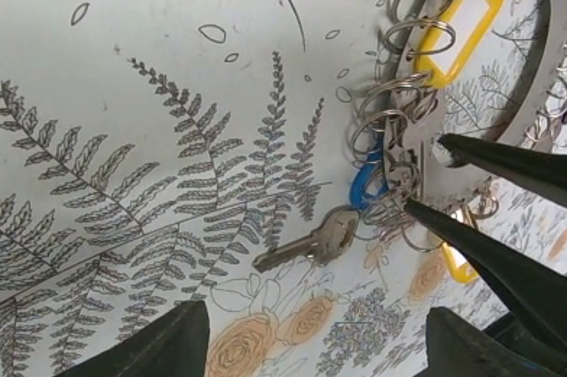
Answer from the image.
How far forward, along the gripper's axis, is the bare key at (326,244) from the tips of the jaws? (Unit: mm)
65 millimeters
How deep is the yellow-tagged key at (470,13) relative to the fingertips, in the gripper's pointing direction? (Unit: mm)
111 millimeters
Say whether the arm needs to shift left or right to align with the yellow-tagged key at (470,13).
right
Lateral shift needed to align the end effector with the bare key at (326,244)? (Unit: mm)
right by 3 millimeters
